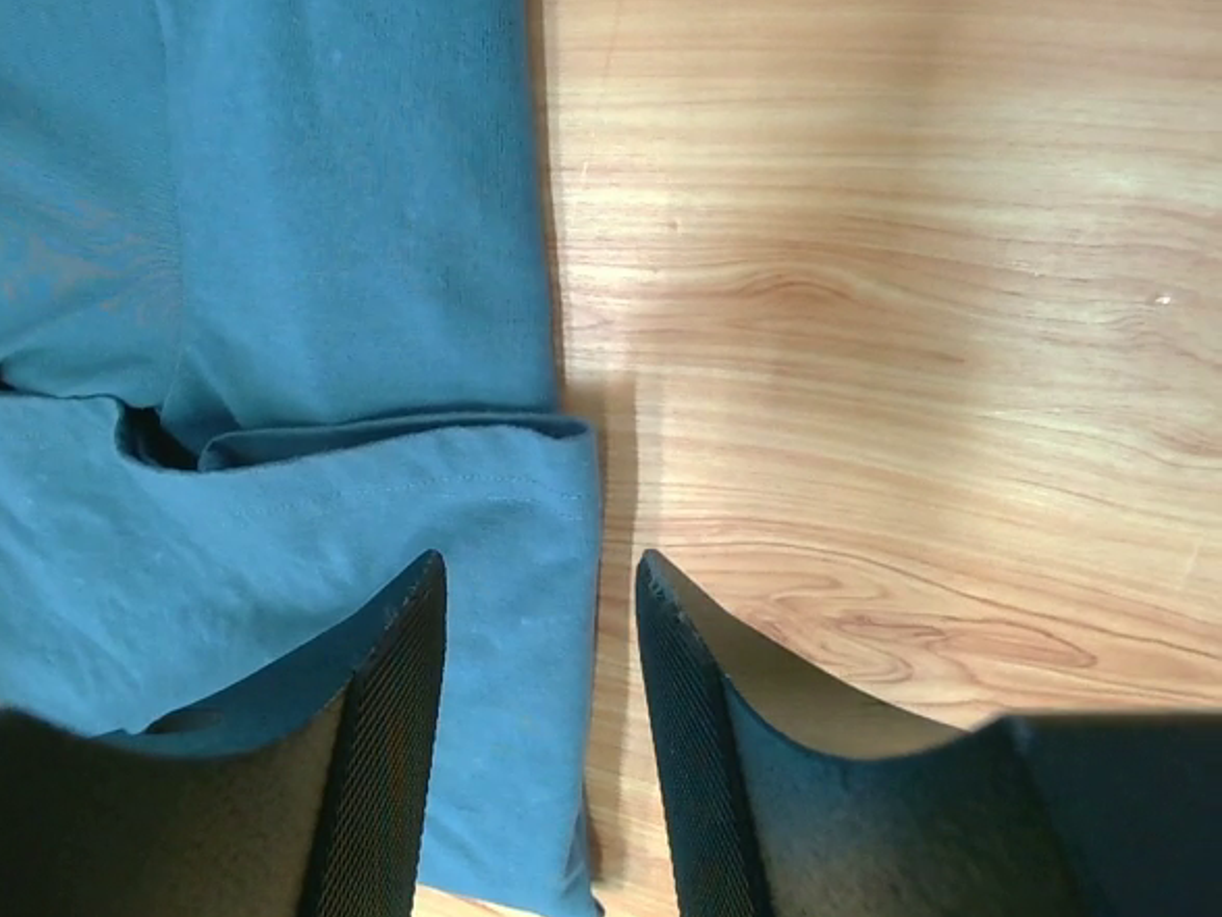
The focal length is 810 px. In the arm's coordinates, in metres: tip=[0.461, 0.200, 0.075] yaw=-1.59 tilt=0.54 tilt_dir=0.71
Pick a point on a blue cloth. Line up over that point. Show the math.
Blue cloth: at (221, 335)
Where the gripper would land: (626, 452)
Error right in the image ~ -0.104 m
Error up in the image ~ 0.022 m
Image right, in the arm's axes = (cos(yaw), sin(yaw)) = (cos(-1.59), sin(-1.59)) = (-0.019, -1.000)
Image up, in the arm's axes = (-sin(yaw), cos(yaw)) = (1.000, -0.019)
Move = error right * image right + error up * image up = -0.104 * (-0.019, -1.000) + 0.022 * (1.000, -0.019) = (0.024, 0.104) m
Target = tip + move = (0.461, 0.200) + (0.024, 0.104) = (0.485, 0.304) m
Distance to move = sqrt(0.024**2 + 0.104**2) = 0.107 m
Already lined up (within 0.02 m)? 0.107 >= 0.02, so no
